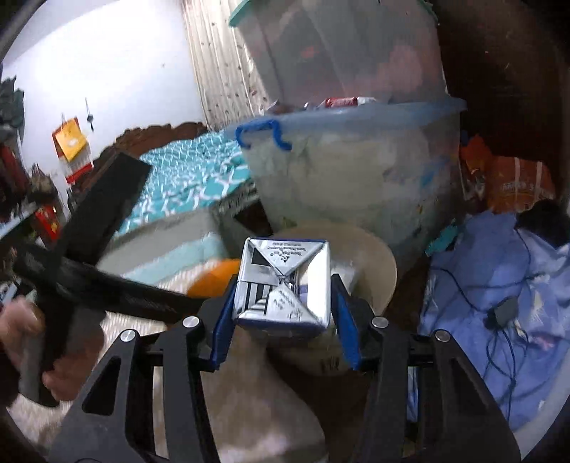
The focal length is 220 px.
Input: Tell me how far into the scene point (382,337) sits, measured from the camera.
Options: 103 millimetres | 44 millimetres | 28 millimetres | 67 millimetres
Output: 67 millimetres
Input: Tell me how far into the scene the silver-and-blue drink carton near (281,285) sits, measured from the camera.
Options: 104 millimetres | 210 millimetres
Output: 104 millimetres
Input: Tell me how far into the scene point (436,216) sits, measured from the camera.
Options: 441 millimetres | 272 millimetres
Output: 441 millimetres
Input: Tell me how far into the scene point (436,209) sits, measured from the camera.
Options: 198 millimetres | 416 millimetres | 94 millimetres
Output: 416 millimetres
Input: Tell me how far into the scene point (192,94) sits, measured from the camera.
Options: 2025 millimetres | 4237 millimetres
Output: 2025 millimetres
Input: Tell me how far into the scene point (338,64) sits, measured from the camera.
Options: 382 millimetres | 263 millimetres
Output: 263 millimetres
